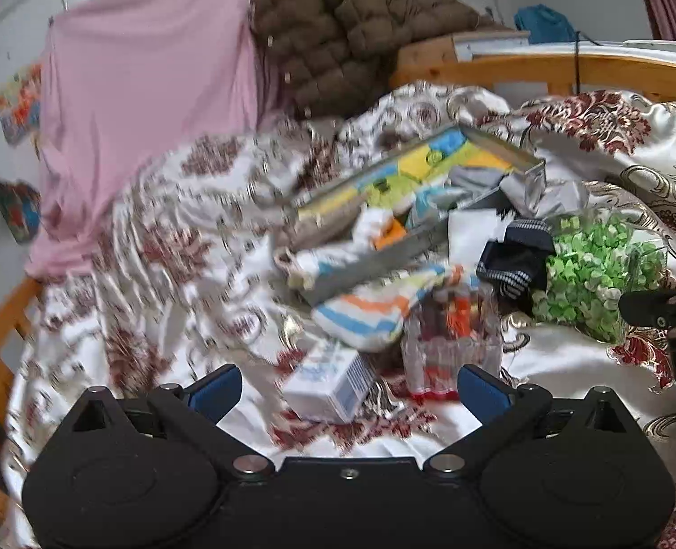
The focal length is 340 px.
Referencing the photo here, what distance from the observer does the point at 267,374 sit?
32.7cm

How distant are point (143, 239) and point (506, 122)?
704 millimetres

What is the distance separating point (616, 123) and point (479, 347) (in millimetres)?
395

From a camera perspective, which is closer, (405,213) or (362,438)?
(362,438)

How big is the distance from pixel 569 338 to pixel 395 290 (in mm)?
159

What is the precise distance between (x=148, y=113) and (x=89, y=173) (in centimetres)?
28.1

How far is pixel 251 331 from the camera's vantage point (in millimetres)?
389

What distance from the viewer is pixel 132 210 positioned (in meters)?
0.66

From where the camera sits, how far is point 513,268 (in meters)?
0.26

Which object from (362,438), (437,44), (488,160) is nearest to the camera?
(362,438)

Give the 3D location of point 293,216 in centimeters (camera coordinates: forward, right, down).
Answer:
(60.1, -8.2, -10.5)

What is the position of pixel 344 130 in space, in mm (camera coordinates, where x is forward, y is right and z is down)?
(834, 14, -383)

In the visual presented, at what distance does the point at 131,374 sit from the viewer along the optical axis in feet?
1.11

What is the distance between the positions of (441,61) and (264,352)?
0.74m

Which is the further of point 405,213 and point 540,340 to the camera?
point 405,213

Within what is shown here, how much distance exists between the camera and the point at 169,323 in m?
0.43

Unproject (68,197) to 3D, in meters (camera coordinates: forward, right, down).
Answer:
(0.666, -0.726, -0.214)

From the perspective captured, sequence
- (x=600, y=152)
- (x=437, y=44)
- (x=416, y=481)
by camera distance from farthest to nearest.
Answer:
(x=437, y=44), (x=600, y=152), (x=416, y=481)

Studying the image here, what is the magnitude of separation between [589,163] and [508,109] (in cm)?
25.8

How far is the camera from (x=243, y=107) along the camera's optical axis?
1.05 meters

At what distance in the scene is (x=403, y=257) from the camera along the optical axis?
39.9cm

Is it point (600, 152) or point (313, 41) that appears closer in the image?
point (600, 152)

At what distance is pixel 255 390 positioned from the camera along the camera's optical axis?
0.30m
